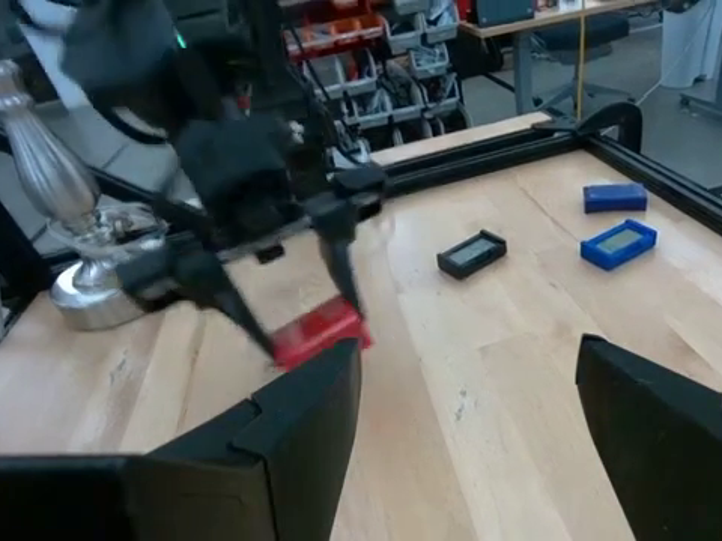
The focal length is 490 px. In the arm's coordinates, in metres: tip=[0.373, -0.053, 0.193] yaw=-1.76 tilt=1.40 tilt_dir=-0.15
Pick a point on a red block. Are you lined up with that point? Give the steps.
Red block: pixel (333, 323)
Spot straight below the gripper: below the picture
Gap right in the picture ~ -0.086 m
Gap up in the picture ~ 0.164 m
Picture right, in the arm's axes = (cos(yaw), sin(yaw)) = (cos(-1.76), sin(-1.76)) = (-0.188, -0.982)
Picture up, in the arm's axes = (-sin(yaw), cos(yaw)) = (0.982, -0.188)
Move = gap right * picture right + gap up * picture up = -0.086 * (-0.188, -0.982) + 0.164 * (0.982, -0.188) = (0.177, 0.054) m
Goal = tip + move = (0.373, -0.053) + (0.177, 0.054) = (0.550, 0.001) m
Distance to move = sqrt(0.177**2 + 0.054**2) = 0.185 m
Lined up (within 0.02 m)? 0.185 >= 0.02, so no
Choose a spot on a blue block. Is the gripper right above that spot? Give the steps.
Blue block: pixel (606, 196)
Spot straight below the gripper: below the picture
Gap right in the picture ~ 0.155 m
Gap up in the picture ~ 0.387 m
Picture right, in the arm's axes = (cos(yaw), sin(yaw)) = (cos(-1.76), sin(-1.76)) = (-0.188, -0.982)
Picture up, in the arm's axes = (-sin(yaw), cos(yaw)) = (0.982, -0.188)
Move = gap right * picture right + gap up * picture up = 0.155 * (-0.188, -0.982) + 0.387 * (0.982, -0.188) = (0.351, -0.225) m
Goal = tip + move = (0.373, -0.053) + (0.351, -0.225) = (0.724, -0.278) m
Distance to move = sqrt(0.351**2 + (-0.225)**2) = 0.417 m
Lined up (within 0.02 m)? 0.417 >= 0.02, so no
